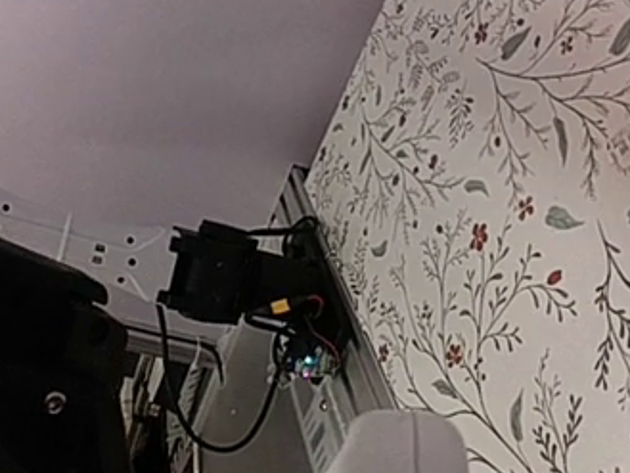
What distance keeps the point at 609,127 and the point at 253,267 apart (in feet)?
1.160

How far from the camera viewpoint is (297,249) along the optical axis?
2.239ft

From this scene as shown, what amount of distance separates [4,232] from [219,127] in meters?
0.337

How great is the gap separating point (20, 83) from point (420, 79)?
0.468m

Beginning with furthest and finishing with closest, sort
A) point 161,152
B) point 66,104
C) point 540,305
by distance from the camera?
point 161,152 > point 66,104 > point 540,305

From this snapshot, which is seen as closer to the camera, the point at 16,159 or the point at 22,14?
the point at 22,14

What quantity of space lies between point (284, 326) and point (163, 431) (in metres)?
0.782

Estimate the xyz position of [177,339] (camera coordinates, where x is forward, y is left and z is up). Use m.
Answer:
(0.901, 0.194, -0.146)

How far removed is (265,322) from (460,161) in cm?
28.1

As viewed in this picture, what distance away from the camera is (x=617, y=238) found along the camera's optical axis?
29.8 cm

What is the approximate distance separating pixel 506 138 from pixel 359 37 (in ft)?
1.252

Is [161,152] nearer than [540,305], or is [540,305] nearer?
[540,305]

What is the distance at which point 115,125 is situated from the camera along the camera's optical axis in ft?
2.458

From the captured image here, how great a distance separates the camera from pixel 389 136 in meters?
0.574

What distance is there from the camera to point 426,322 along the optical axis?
44.6 centimetres

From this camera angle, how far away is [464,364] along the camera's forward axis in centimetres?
39.2

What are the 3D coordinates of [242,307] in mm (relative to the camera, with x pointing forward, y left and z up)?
(590, 66, -64)

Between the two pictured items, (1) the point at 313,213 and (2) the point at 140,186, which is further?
(2) the point at 140,186

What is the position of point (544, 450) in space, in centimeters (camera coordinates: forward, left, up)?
(30.7, -11.5, -11.1)

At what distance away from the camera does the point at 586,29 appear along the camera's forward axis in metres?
0.350

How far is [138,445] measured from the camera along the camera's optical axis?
1394 millimetres

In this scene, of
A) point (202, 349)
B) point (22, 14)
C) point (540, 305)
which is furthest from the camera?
point (202, 349)

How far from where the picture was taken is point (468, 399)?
379mm
